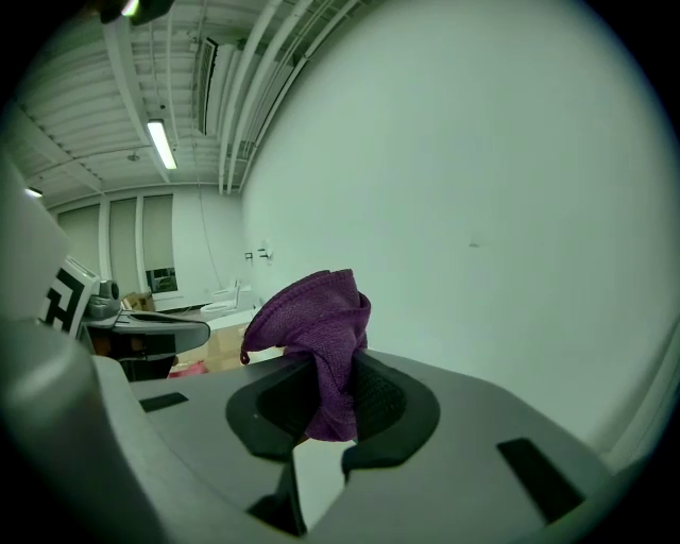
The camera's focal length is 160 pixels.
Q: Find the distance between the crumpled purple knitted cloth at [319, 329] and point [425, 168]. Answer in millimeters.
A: about 548 millimeters
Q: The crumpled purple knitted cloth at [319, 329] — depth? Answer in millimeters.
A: about 91 millimeters
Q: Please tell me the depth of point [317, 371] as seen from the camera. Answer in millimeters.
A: about 87 millimeters
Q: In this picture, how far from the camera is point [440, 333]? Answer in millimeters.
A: about 429 millimeters
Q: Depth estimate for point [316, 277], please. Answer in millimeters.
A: about 101 millimeters
